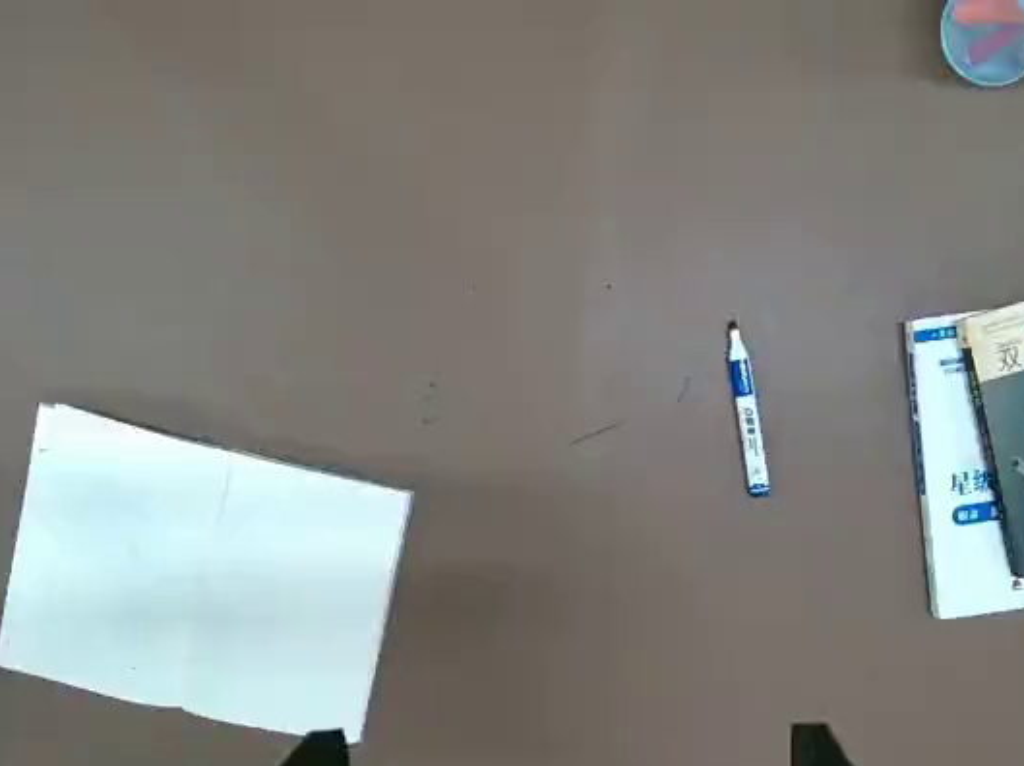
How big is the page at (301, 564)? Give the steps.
Actual size ≈ 20.7 cm
Endpoints: (267, 728), (321, 474)
Size in pixels = sqrt((321 - 267)^2 + (728 - 474)^2) = 260 px
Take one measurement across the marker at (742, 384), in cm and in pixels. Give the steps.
Actual size ≈ 13.6 cm
Endpoints: (733, 321), (760, 495)
Size in pixels = sqrt((760 - 733)^2 + (495 - 321)^2) = 176 px
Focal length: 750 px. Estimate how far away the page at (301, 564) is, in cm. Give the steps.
Depth = focal length * actual size / size in pixels = 750 * 20.7 / 260 = 59.7 cm
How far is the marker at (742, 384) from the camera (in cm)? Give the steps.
Depth = focal length * actual size / size in pixels = 750 * 13.6 / 176 = 58.0 cm
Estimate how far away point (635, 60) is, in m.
0.56
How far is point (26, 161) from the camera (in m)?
0.56
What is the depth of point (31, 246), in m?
0.56
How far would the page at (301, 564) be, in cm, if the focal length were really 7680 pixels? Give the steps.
Depth = focal length * actual size / size in pixels = 7680 * 20.7 / 260 = 611.4 cm
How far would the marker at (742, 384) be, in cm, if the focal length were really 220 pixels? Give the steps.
Depth = focal length * actual size / size in pixels = 220 * 13.6 / 176 = 17.0 cm
